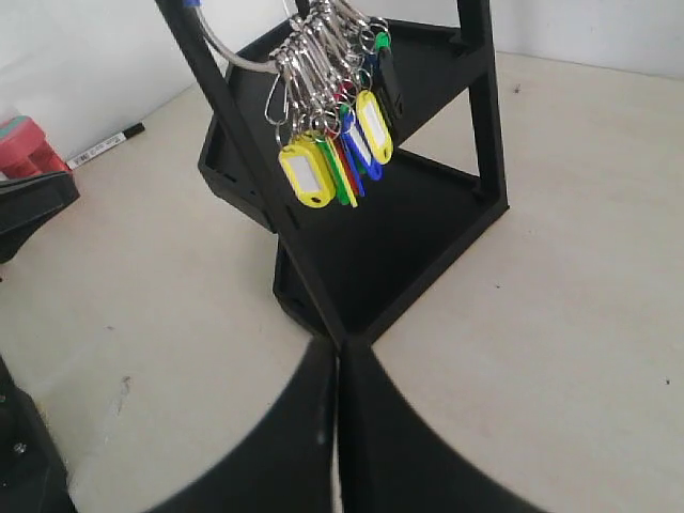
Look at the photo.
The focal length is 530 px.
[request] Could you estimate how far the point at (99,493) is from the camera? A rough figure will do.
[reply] around 17 in
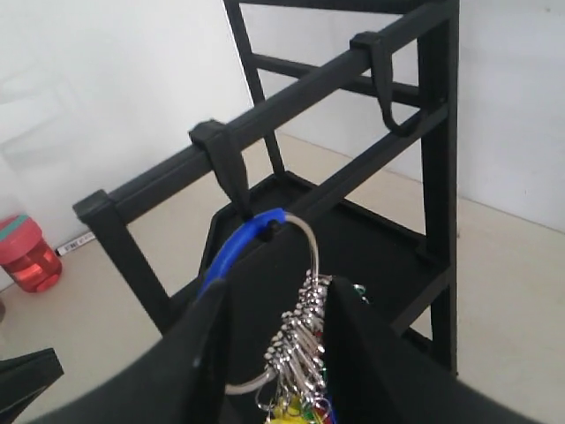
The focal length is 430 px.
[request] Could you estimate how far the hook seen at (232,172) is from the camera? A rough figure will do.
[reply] around 7 in
